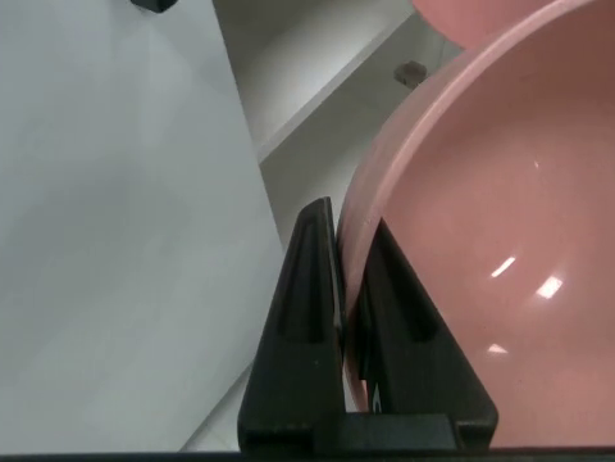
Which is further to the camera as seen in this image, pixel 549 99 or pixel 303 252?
pixel 549 99

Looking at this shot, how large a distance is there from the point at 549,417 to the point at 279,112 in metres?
0.338

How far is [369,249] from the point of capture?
0.098 metres

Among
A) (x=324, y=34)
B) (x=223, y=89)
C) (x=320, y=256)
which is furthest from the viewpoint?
(x=324, y=34)

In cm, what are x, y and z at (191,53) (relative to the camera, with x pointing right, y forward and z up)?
(-6.2, 22.3, 9.4)

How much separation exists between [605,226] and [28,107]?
0.225 m

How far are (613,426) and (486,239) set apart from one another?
0.072 meters

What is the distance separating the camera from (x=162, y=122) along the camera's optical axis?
0.229 metres

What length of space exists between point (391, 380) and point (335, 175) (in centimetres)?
63.1

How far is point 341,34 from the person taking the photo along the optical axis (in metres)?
0.469

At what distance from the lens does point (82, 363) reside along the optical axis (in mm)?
278

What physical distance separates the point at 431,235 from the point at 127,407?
0.326 meters

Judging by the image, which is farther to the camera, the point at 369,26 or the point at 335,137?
the point at 335,137

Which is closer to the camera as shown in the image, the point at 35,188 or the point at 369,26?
the point at 35,188

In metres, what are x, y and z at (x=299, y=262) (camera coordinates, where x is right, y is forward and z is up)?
(-0.002, 0.094, -0.007)

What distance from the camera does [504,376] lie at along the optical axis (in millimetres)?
148

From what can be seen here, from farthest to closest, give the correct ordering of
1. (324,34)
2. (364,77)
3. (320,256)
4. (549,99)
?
(364,77) > (324,34) > (549,99) > (320,256)

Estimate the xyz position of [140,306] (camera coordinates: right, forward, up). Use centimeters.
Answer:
(-12.0, 29.8, -5.4)

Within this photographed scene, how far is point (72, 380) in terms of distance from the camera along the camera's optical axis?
0.278 m

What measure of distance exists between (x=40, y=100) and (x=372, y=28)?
390 mm

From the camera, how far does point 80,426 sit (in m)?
0.314

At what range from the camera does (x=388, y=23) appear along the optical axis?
475 mm

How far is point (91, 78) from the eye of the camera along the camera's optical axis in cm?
18.3
